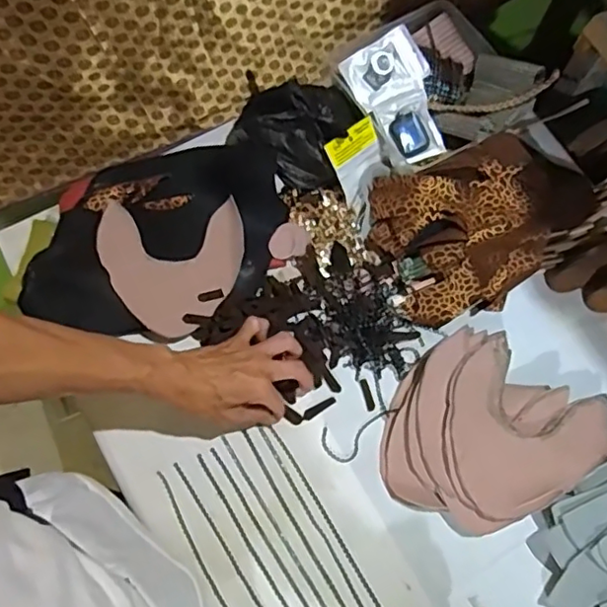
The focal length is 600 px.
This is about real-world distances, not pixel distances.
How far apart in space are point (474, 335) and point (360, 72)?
0.354 m

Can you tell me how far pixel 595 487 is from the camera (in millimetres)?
617

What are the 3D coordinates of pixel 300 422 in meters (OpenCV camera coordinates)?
(-0.003, 0.134, 0.667)

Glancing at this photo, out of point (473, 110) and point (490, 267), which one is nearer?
point (490, 267)

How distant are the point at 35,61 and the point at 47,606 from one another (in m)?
0.577

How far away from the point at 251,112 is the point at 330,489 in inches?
17.83

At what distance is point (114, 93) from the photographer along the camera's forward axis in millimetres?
773

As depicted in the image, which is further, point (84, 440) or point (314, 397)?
point (84, 440)

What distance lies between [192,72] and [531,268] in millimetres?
504

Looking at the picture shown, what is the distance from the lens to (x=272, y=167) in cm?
71.0

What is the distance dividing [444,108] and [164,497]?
1.867 ft

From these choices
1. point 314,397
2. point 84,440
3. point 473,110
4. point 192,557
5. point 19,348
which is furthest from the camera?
point 84,440

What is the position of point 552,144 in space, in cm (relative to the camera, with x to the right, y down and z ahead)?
(33.9, -21.7, 80.7)

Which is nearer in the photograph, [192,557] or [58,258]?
[192,557]

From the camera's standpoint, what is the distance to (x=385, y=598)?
0.611 m

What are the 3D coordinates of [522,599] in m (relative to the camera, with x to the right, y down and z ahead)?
(0.230, 0.311, 0.615)

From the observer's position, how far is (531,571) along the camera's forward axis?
622mm

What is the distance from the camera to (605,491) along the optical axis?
2.011 ft

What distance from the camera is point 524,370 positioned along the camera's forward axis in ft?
2.292

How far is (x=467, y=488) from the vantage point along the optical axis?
62.4 centimetres

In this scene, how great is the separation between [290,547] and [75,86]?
58.8cm

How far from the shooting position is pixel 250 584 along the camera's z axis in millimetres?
611

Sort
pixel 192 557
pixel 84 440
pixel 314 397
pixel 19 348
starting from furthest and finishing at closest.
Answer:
pixel 84 440, pixel 314 397, pixel 192 557, pixel 19 348
